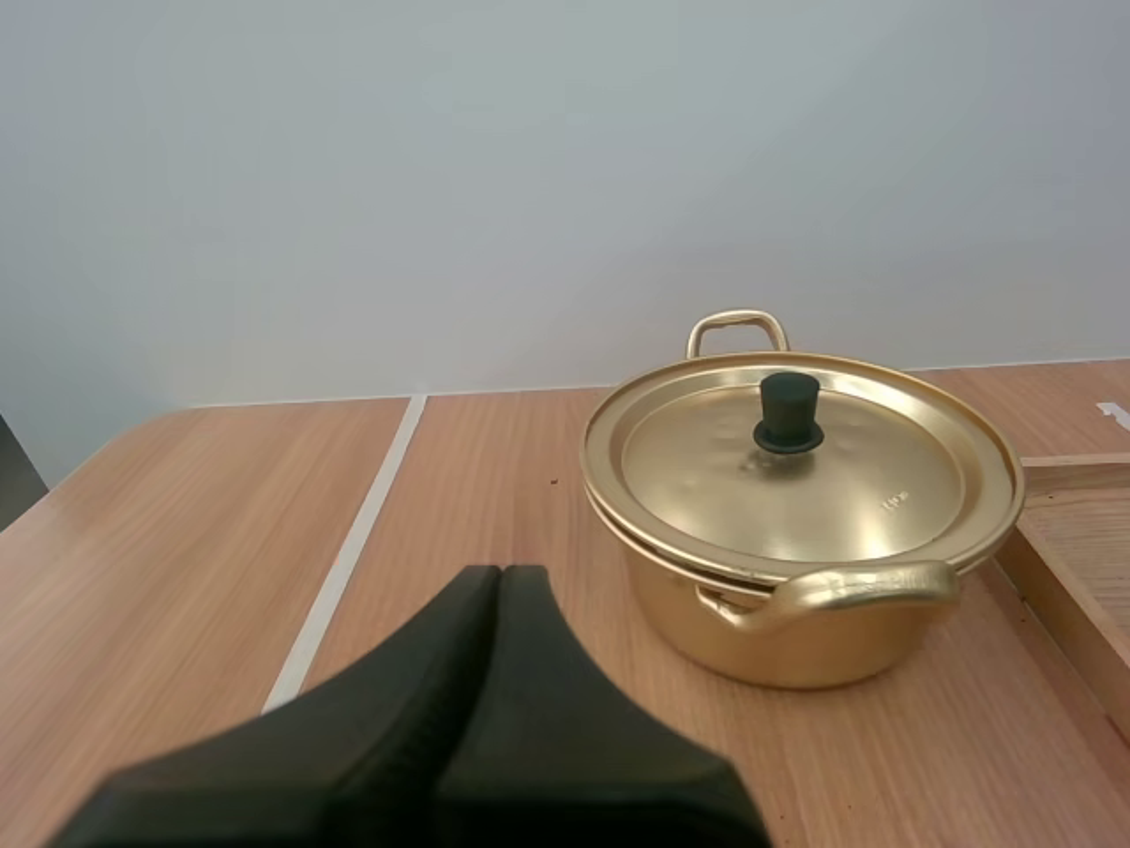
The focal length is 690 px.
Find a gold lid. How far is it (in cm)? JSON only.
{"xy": [908, 477], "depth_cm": 25.6}
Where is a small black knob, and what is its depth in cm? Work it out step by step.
Pixel: (786, 428)
Edges: (789, 371), (789, 453)
Size in pixels = 453 - 371 = 82 px
Real size: about 3.2 cm
Depth = focal length * real size / size in pixels = 690 * 3.2 / 82 = 26.9 cm
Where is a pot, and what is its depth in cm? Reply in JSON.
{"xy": [798, 502], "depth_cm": 24.6}
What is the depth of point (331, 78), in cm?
39.9
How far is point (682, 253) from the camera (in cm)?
44.5
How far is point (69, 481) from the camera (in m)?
0.441
